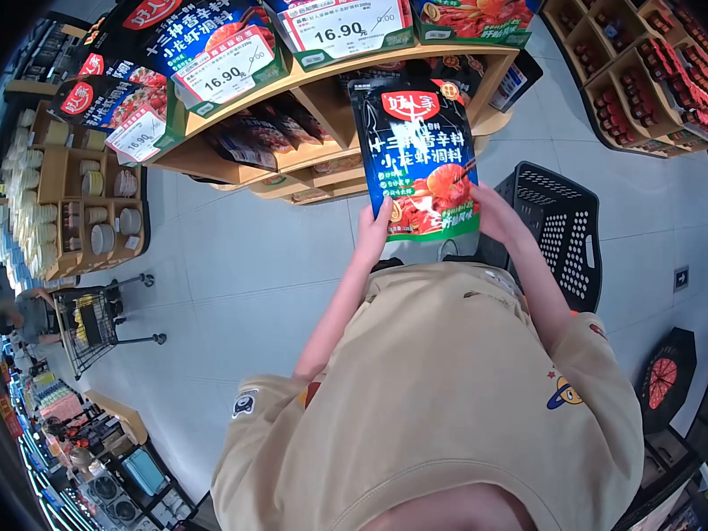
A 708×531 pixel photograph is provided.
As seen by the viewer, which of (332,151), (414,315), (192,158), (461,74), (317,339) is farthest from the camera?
(332,151)

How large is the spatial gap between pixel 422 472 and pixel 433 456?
1.4cm

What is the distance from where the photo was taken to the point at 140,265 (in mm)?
1924

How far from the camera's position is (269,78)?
0.31m

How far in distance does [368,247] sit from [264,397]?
253mm

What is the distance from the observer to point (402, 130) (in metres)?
0.36

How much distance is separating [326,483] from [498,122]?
2.785 ft

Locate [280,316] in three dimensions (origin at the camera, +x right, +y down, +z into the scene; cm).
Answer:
(-46.4, 31.4, 164.6)

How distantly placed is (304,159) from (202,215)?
4.393 ft

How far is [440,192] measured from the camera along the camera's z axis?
374 mm

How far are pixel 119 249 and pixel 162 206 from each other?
52.7 cm

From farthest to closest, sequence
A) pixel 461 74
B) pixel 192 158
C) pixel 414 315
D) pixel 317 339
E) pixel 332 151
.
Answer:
pixel 332 151 > pixel 192 158 > pixel 461 74 > pixel 317 339 > pixel 414 315

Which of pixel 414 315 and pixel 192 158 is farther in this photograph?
pixel 192 158

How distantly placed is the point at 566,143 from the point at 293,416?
6.119 ft

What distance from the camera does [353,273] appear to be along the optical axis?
0.39 m

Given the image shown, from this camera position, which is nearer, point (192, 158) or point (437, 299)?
point (437, 299)

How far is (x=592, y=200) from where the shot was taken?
71.1cm

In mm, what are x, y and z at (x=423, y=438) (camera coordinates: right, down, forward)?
(46, 116, 152)

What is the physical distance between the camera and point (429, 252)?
4.381 feet

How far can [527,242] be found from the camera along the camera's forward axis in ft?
1.17

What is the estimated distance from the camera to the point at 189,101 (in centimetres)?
30.3

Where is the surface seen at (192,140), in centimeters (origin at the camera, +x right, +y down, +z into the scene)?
(-35.1, -27.1, 46.8)

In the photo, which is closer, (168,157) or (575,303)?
(168,157)
